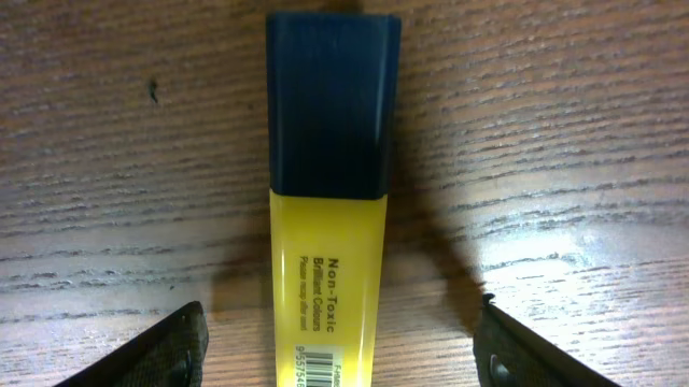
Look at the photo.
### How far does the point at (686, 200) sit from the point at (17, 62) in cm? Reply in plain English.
The actual distance between the point at (17, 62) and the point at (686, 200) is close to 16.4 centimetres.

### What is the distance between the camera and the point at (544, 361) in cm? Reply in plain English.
In camera coordinates, the point at (544, 361) has a depth of 6.4 centimetres.

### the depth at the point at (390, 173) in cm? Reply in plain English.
The point at (390, 173) appears at a camera distance of 8.6 centimetres.

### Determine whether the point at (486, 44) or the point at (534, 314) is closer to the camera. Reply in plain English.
Checking the point at (486, 44) against the point at (534, 314), the one with less depth is the point at (486, 44).

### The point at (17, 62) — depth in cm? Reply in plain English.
The distance from the camera to the point at (17, 62) comes out to 8.2 centimetres.

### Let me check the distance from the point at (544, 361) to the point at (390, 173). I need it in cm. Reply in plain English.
Measured in 3D, the distance from the point at (544, 361) to the point at (390, 173) is 4.9 centimetres.

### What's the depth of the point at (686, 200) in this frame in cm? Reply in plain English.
The distance from the camera to the point at (686, 200) is 8.5 centimetres.

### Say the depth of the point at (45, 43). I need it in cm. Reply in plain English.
The camera sees the point at (45, 43) at a depth of 8.0 centimetres.

